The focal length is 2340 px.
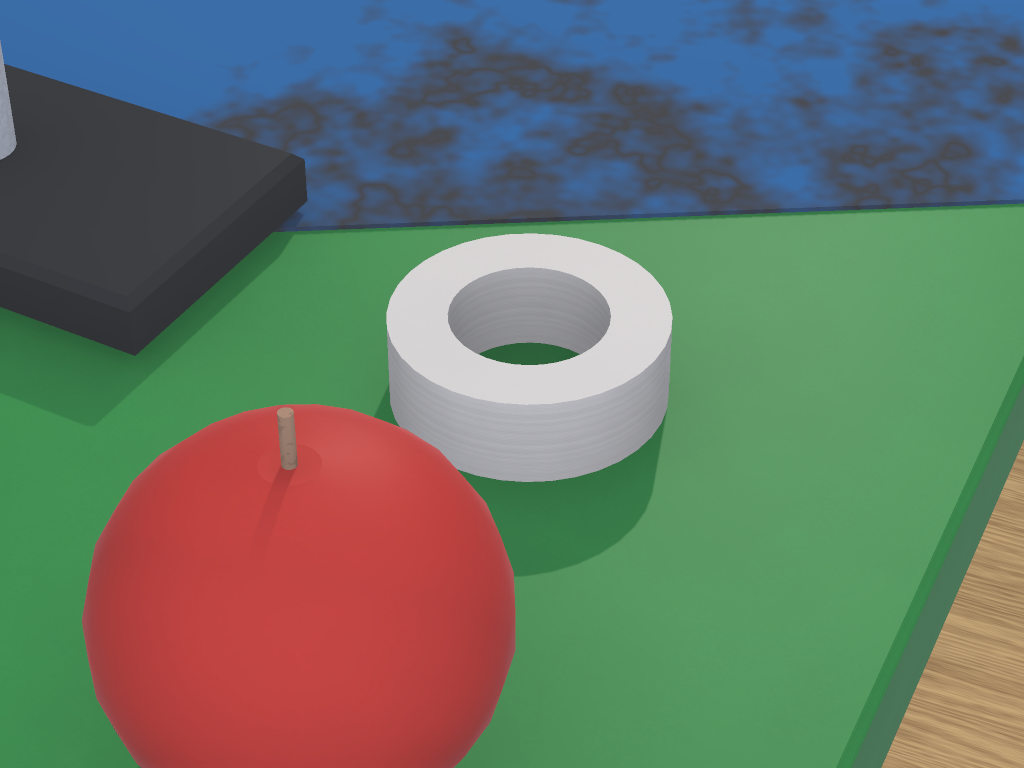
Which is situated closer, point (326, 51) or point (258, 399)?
point (258, 399)

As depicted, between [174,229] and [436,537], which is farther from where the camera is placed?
[174,229]

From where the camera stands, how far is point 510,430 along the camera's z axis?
0.441m

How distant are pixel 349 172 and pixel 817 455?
0.452 feet

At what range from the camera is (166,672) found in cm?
34.5

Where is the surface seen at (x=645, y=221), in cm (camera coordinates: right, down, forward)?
(3.0, -3.6, 51.7)

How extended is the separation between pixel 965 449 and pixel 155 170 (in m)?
0.182

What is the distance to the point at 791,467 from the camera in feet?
1.481

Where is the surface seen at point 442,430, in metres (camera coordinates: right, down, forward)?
(-0.013, 0.009, 0.447)

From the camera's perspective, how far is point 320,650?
0.340m

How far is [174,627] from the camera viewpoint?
1.128 ft

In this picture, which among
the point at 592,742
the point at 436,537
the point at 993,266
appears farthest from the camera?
the point at 993,266

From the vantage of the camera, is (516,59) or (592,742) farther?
(516,59)

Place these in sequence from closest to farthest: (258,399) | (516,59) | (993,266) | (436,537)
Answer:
(436,537), (258,399), (993,266), (516,59)

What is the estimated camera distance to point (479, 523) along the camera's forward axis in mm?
364

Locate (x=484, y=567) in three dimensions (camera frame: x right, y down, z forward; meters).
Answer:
(-0.004, 0.028, 0.359)

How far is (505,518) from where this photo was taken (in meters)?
0.440

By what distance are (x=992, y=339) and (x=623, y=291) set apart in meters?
0.080

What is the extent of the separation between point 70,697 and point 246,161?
147mm

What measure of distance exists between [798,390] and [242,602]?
6.46 inches

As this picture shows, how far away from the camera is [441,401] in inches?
17.44

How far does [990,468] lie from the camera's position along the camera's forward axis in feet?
1.511
